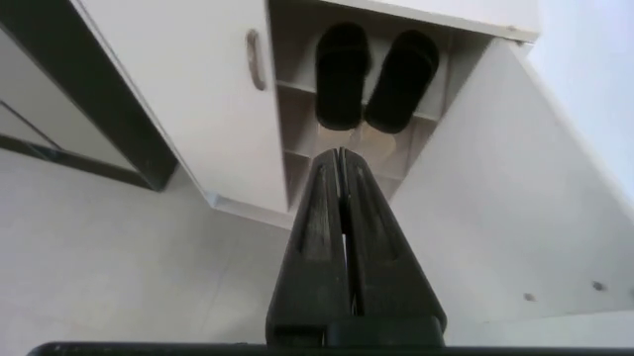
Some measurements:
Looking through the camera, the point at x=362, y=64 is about 47.8 centimetres away.
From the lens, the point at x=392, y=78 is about 47.5 centimetres away.
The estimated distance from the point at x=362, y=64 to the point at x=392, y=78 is 5.0 centimetres.
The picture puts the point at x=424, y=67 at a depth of 45.6 centimetres.
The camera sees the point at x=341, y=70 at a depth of 48.5 centimetres.
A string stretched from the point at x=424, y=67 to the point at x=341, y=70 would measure 11.9 centimetres.
